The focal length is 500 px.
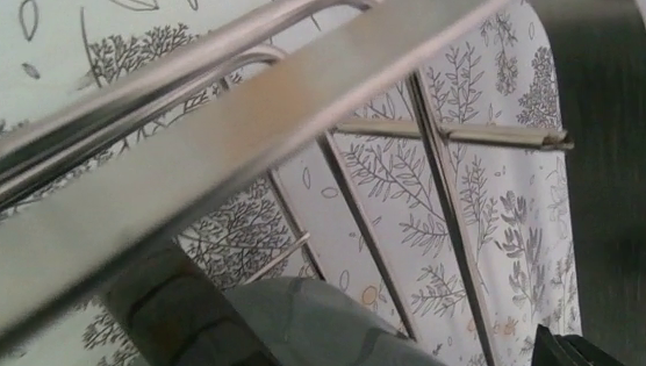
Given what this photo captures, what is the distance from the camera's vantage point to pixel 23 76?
0.120 metres

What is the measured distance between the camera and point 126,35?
13.0 cm

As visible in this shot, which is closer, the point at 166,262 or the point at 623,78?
the point at 623,78

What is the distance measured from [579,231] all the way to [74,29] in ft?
0.389

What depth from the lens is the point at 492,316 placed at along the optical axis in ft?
0.899

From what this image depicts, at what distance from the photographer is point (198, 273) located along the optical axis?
0.088 metres

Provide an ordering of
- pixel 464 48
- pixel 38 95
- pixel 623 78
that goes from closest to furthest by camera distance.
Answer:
pixel 623 78 < pixel 38 95 < pixel 464 48

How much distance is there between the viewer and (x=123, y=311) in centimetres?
8.7

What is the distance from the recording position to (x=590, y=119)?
0.217ft

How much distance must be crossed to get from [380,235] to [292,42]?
0.086 meters

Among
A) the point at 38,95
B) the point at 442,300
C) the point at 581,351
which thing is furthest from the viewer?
the point at 442,300

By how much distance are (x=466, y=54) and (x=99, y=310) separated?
16.3cm

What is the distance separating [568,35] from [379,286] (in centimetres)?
16.3

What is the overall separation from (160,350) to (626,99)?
76 mm

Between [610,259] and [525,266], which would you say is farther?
[525,266]

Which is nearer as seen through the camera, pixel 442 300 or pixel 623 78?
pixel 623 78

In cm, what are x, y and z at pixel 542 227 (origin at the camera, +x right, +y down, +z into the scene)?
(13.0, 2.6, 28.3)

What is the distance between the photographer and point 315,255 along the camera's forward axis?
0.185 metres

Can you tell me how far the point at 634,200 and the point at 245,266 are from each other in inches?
4.93

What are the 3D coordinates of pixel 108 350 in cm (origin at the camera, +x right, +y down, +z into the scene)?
(-6.0, 4.7, 14.8)

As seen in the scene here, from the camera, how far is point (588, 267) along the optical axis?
0.085 m

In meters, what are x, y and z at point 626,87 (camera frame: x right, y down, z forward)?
(0.038, -0.012, 0.059)

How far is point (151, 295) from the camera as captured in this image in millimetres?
84
